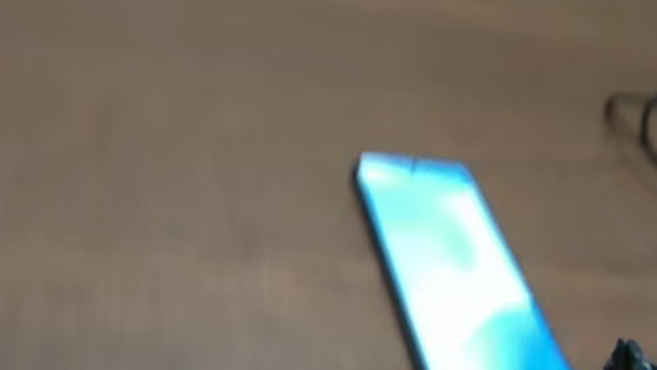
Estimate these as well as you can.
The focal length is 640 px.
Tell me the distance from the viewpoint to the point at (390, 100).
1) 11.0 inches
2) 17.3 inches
2) 17.3 inches
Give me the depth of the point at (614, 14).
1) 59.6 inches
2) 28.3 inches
2) 28.3 inches
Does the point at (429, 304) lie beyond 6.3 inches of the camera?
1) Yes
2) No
1) Yes
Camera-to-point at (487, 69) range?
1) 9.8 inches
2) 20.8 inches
2) 20.8 inches
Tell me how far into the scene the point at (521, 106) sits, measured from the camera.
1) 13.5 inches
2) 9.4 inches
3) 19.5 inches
3) 19.5 inches
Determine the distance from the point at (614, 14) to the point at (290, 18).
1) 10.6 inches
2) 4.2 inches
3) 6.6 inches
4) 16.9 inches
4) 16.9 inches
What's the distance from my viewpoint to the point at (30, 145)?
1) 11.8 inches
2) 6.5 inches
1) 11.8 inches
